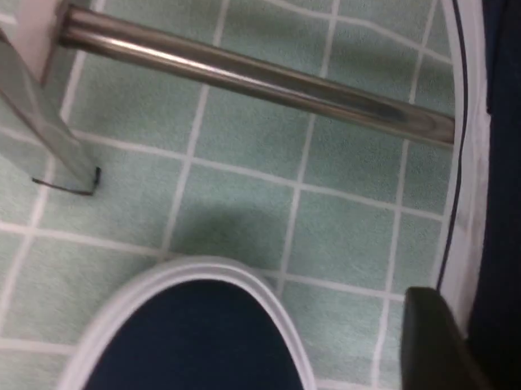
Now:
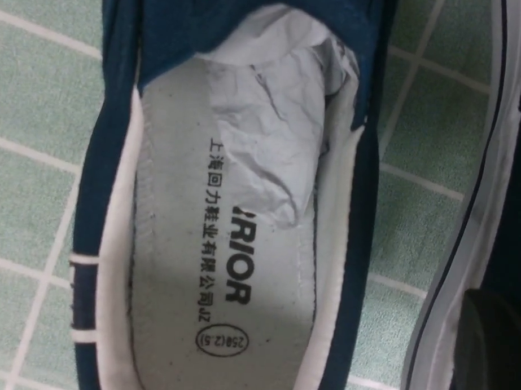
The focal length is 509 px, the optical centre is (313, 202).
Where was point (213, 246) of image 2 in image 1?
out of view
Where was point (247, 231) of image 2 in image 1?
out of view
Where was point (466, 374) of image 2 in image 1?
on the gripper
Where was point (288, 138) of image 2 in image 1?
out of view
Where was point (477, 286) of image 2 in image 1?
on the gripper
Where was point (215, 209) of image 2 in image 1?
out of view
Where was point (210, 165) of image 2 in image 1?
out of view
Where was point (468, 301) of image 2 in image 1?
on the gripper
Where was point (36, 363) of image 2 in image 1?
out of view
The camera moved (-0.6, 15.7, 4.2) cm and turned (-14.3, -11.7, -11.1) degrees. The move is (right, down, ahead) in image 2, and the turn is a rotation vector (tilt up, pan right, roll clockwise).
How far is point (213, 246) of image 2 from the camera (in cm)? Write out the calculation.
Match in image 1: out of view, so can't triangulate
Depth by eye ≈ 16.0 cm
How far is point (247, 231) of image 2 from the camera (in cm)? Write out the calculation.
Match in image 1: out of view, so can't triangulate
Depth by eye ≈ 16.1 cm
